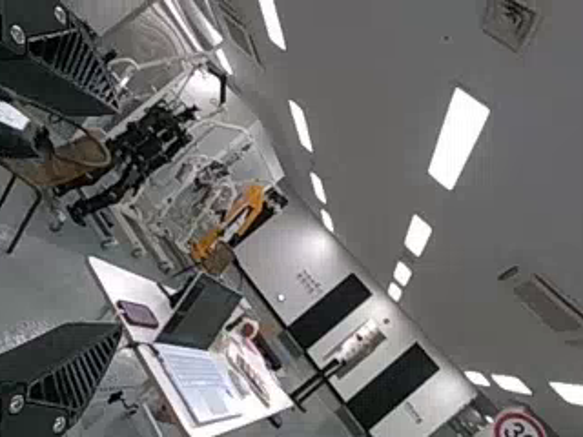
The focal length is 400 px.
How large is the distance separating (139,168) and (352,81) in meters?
2.163

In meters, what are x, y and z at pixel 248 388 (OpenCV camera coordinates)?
(-0.157, 0.616, 1.421)

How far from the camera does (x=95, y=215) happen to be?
355.4 centimetres

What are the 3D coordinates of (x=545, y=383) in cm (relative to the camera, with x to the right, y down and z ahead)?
(318.3, 207.7, 519.0)

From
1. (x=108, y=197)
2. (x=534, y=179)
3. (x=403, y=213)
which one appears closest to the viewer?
(x=534, y=179)

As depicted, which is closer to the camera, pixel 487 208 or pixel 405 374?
pixel 487 208

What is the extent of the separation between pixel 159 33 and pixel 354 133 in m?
2.708

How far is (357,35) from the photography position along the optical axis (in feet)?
10.659

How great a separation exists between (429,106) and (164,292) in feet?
8.390

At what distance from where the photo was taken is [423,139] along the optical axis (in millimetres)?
3542

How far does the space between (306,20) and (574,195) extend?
263.1 centimetres

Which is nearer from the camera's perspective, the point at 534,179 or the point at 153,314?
the point at 153,314

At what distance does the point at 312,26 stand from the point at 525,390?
19.256 feet

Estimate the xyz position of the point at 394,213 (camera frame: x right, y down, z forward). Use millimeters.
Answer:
(1366, -63, 5417)

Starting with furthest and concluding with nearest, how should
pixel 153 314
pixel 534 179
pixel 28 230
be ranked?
1. pixel 534 179
2. pixel 28 230
3. pixel 153 314

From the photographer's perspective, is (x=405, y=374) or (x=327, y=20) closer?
(x=327, y=20)

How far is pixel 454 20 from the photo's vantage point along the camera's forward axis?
235.0 cm

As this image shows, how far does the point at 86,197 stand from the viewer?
11.460 ft

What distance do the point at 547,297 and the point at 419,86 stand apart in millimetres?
2168

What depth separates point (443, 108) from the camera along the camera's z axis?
3.005 meters

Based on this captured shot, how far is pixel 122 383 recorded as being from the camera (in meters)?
2.198

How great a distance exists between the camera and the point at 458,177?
3.360 meters

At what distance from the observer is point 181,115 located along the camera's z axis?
3242 millimetres
